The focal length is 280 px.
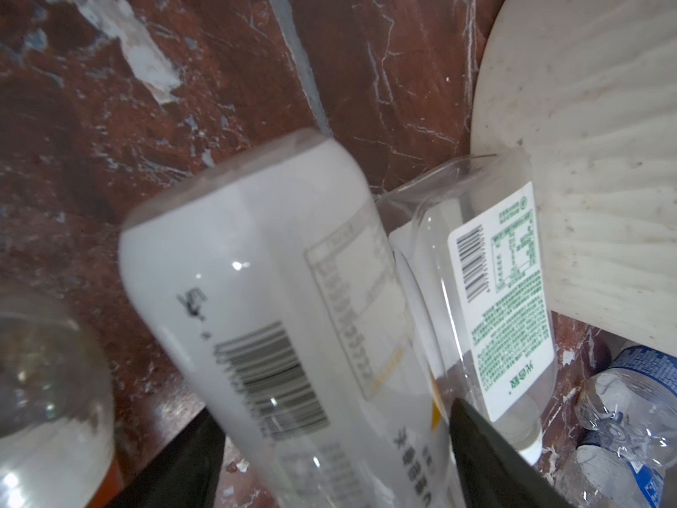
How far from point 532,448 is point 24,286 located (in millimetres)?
231

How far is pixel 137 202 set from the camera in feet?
0.315

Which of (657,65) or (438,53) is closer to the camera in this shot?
(657,65)

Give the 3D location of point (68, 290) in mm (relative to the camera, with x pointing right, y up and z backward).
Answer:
(-87, -11, -91)

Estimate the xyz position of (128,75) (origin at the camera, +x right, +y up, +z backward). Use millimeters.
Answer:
(-67, 53, -90)

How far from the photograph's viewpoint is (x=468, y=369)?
0.125m

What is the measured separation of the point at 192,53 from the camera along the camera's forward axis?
0.097 meters

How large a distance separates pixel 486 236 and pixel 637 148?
5.3 centimetres

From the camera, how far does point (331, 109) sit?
4.78 inches

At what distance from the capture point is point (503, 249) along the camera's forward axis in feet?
0.397

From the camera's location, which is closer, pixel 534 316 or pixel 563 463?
pixel 534 316

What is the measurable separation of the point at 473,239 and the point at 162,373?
12.8cm

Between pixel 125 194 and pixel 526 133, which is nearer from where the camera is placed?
pixel 125 194

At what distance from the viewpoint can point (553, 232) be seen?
0.434ft

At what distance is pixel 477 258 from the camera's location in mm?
114

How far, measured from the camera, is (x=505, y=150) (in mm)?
140

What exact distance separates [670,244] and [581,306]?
0.198ft
